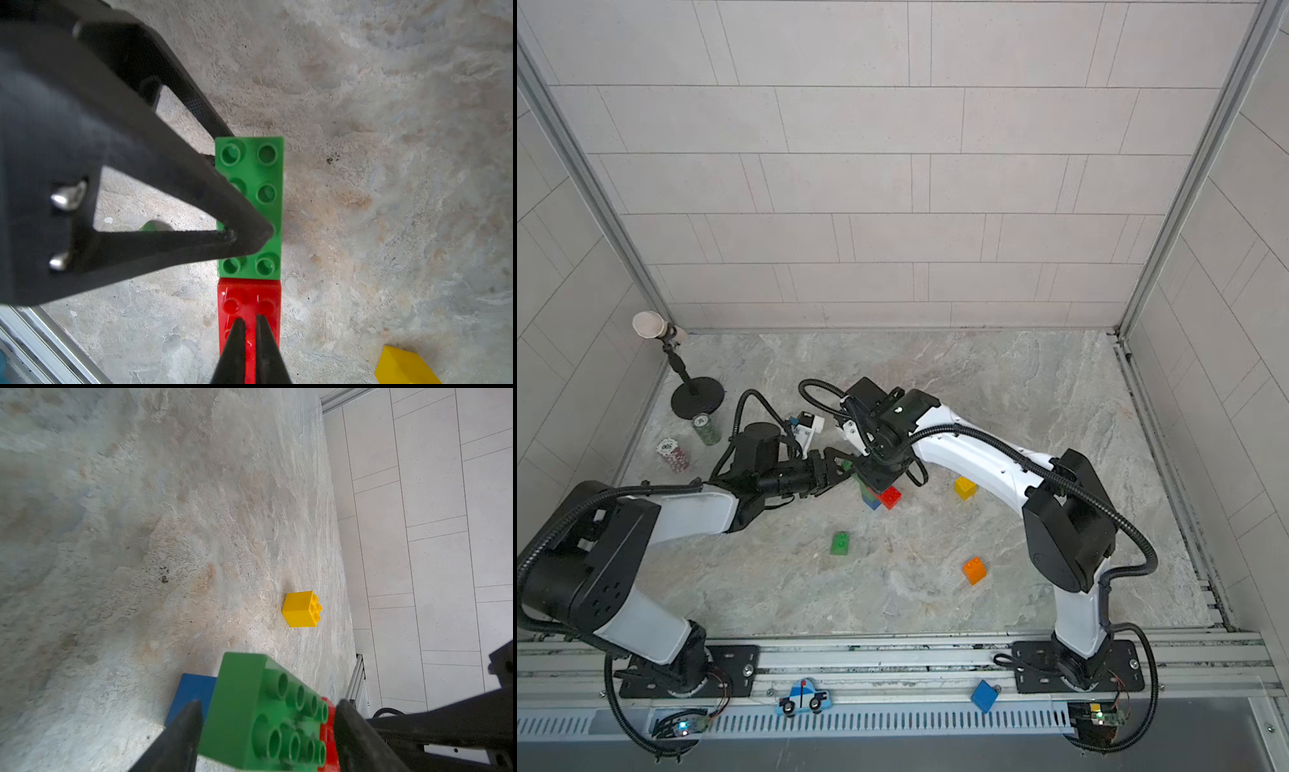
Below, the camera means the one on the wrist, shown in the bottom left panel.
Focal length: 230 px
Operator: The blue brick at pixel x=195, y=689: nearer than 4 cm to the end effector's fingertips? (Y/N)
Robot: N.
